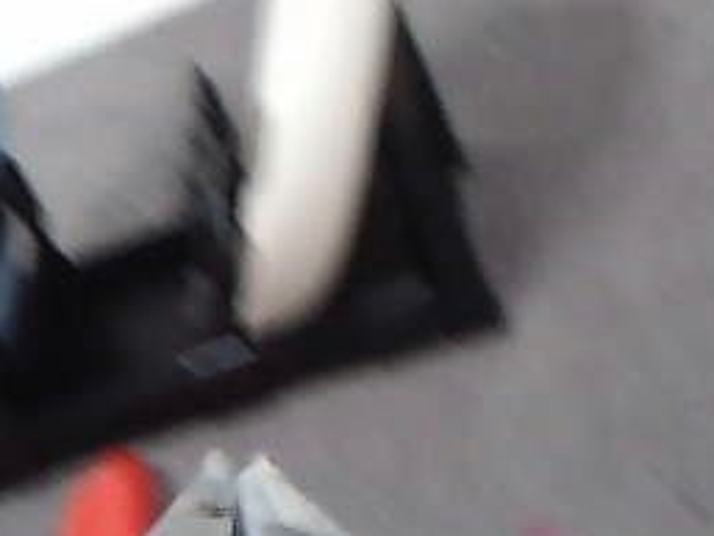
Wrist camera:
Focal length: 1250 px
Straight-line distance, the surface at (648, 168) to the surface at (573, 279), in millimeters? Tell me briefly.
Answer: From the surface at (648, 168) to the surface at (573, 279) it is 58 millimeters.
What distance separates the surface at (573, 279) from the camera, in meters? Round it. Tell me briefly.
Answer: The surface at (573, 279) lies at roughly 0.41 meters from the camera.
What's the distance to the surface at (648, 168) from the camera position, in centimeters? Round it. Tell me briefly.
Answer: The camera sees the surface at (648, 168) at a depth of 44 centimeters.
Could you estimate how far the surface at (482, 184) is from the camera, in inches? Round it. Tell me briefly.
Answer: From the lens, the surface at (482, 184) is about 19 inches away.
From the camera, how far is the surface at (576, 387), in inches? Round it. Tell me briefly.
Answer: From the viewpoint of this photo, the surface at (576, 387) is 14 inches away.
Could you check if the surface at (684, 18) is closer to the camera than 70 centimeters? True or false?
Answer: True.
